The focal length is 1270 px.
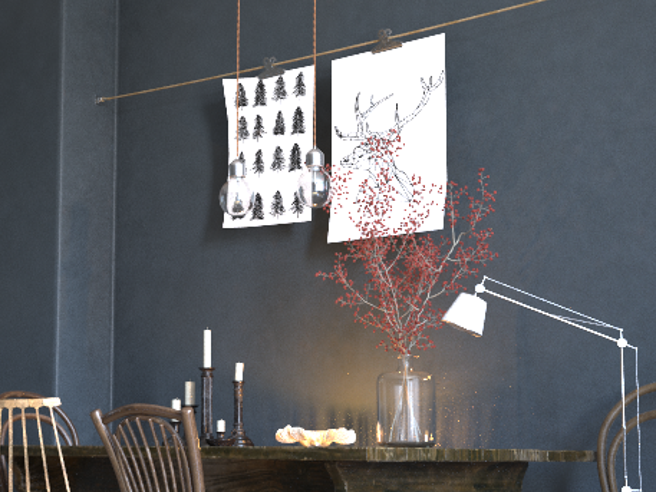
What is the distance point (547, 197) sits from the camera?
4029mm

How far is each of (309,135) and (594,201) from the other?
3.50 feet

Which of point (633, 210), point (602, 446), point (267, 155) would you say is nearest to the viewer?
point (602, 446)

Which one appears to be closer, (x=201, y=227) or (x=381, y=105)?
(x=381, y=105)

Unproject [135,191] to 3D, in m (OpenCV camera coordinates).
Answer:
(-0.79, -0.22, 5.17)

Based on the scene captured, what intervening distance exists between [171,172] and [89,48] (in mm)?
658

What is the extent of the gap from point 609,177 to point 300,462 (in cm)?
136

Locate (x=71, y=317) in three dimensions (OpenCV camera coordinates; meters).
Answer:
(-1.02, 0.28, 4.98)

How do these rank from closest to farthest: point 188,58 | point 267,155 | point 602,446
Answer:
point 602,446
point 267,155
point 188,58

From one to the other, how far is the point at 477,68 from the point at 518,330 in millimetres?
872

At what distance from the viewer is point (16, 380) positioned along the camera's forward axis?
5.03 metres

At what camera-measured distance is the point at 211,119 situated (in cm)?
495

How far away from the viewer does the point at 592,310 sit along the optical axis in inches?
153

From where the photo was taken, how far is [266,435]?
4.59 m

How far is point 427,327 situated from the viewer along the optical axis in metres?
4.23

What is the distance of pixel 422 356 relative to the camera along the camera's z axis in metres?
4.23

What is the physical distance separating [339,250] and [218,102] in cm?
86

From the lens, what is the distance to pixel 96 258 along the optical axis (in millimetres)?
5125

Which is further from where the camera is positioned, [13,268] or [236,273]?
[13,268]

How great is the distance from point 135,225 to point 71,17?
89cm

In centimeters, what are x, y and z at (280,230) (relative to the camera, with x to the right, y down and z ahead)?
(-17, -6, 467)

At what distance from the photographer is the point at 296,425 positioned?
4.51 m

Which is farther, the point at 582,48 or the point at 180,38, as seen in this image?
the point at 180,38
